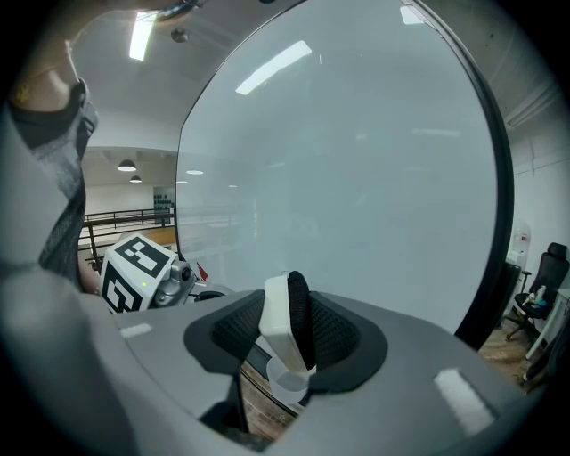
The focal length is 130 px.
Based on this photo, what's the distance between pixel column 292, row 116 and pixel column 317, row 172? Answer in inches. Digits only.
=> 4.3
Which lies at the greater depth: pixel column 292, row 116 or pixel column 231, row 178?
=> pixel column 231, row 178
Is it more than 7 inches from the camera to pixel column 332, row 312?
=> no
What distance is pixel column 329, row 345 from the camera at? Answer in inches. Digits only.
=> 2.8
